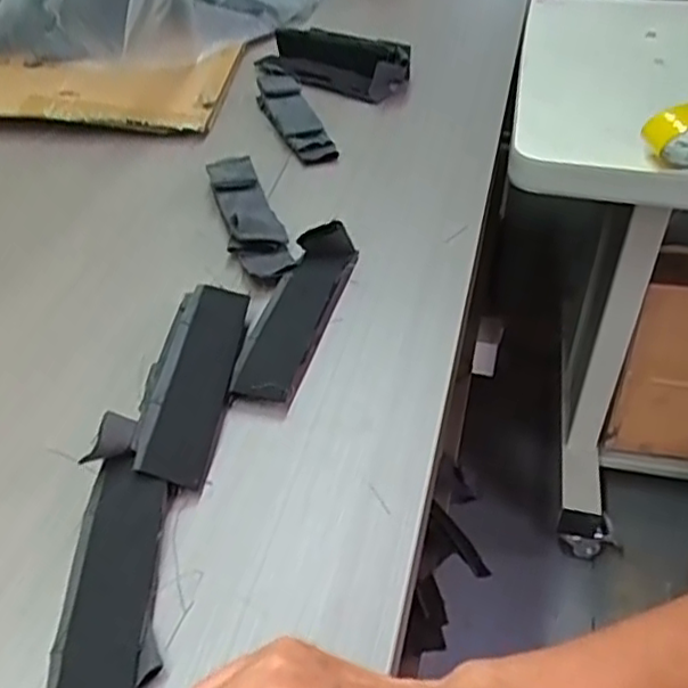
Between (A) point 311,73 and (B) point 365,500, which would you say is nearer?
(B) point 365,500

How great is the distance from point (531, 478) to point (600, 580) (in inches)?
9.88

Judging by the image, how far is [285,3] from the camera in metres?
1.099

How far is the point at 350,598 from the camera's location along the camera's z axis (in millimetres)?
406

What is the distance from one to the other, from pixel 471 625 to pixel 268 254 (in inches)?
22.98

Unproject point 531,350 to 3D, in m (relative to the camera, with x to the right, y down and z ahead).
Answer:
(0.349, 0.012, 1.363)

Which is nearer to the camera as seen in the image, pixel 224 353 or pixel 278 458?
pixel 278 458

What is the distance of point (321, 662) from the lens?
9.96 inches

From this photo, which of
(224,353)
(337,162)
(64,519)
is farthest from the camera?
(337,162)

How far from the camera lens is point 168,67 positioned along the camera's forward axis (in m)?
0.924

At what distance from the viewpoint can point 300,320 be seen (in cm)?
56.2

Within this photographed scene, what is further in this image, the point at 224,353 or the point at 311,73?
the point at 311,73

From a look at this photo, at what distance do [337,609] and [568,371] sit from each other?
90.7 centimetres

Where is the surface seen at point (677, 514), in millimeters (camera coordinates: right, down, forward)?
(549, 281, 1206)

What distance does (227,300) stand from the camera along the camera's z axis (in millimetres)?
574

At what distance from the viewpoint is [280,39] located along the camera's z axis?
1012mm

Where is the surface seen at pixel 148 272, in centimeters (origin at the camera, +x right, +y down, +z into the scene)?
(-17.0, -6.2, 63.5)

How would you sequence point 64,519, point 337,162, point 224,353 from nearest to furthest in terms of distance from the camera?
point 64,519, point 224,353, point 337,162

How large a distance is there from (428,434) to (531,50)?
2.913ft

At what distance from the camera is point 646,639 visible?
287 millimetres

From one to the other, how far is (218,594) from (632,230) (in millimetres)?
659

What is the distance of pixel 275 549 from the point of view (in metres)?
0.428

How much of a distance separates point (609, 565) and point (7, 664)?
1018 millimetres
